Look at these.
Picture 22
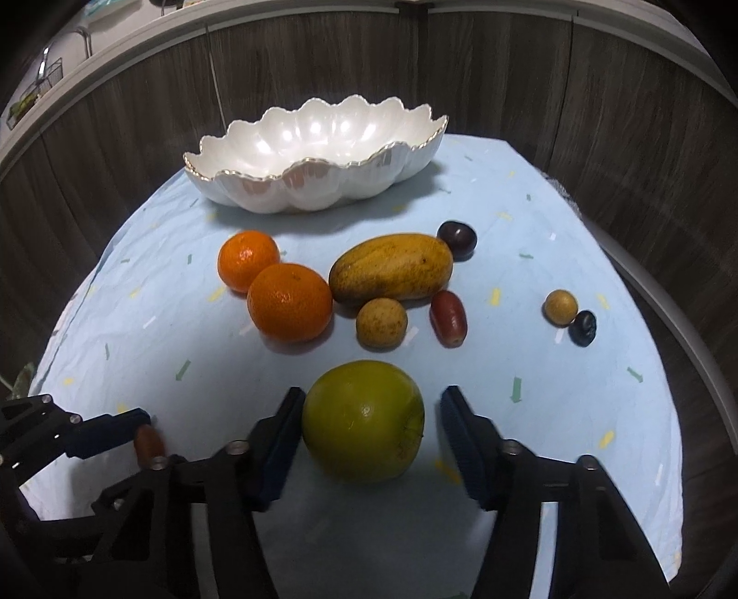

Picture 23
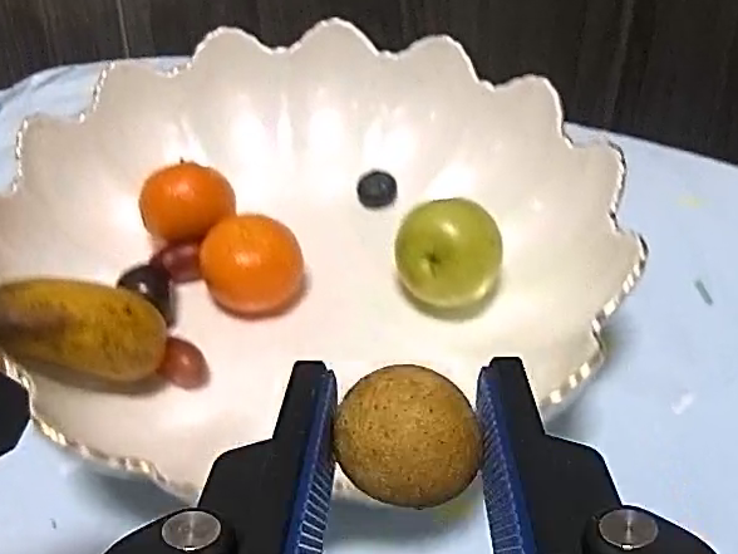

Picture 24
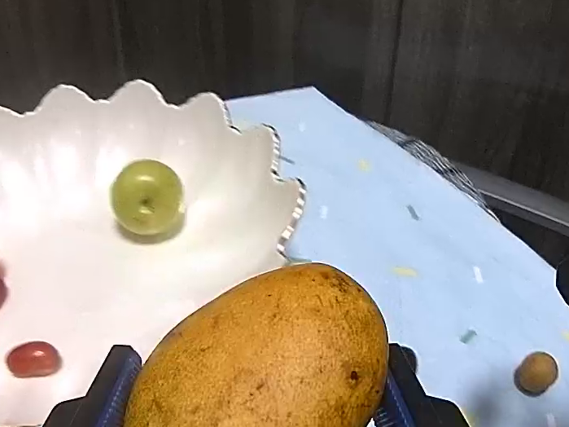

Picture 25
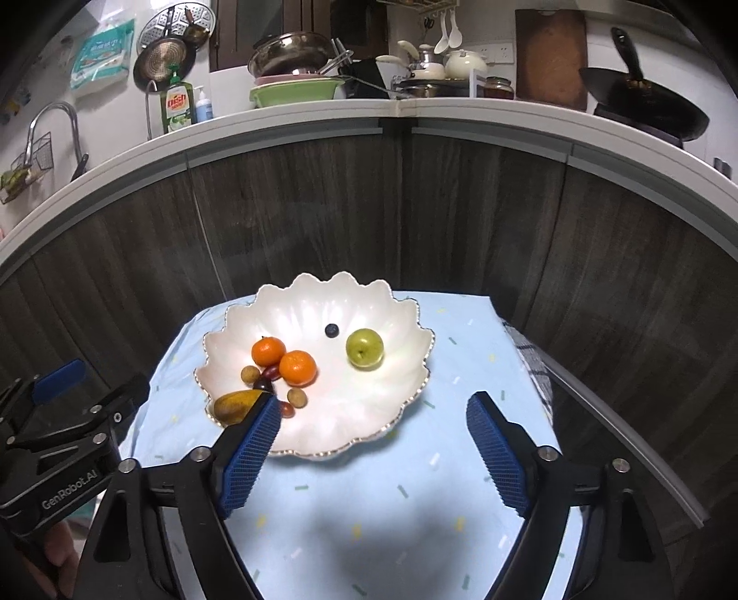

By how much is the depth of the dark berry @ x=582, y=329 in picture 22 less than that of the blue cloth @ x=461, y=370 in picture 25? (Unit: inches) 8.7 inches
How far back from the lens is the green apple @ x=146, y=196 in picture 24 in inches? 11.9 inches
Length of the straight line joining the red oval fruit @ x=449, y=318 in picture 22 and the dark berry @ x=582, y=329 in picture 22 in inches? 3.4 inches
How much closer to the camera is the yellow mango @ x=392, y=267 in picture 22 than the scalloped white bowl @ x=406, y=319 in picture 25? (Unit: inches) 8.6 inches
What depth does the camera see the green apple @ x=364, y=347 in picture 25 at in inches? 13.4 inches
